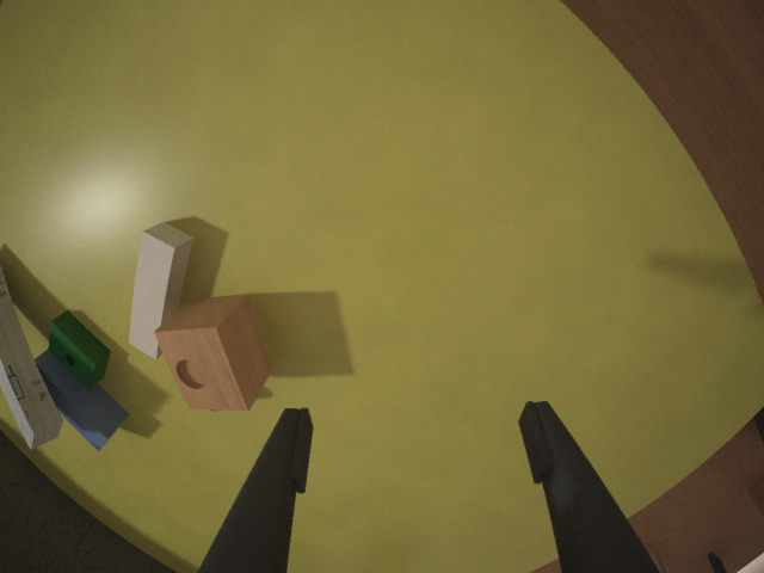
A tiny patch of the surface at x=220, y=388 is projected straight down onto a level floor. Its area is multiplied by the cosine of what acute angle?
0 degrees
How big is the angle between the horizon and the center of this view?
67 degrees
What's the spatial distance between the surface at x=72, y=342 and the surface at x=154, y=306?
5 inches
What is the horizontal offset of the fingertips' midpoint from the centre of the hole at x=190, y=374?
6 inches
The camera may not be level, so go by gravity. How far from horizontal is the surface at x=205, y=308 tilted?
90 degrees
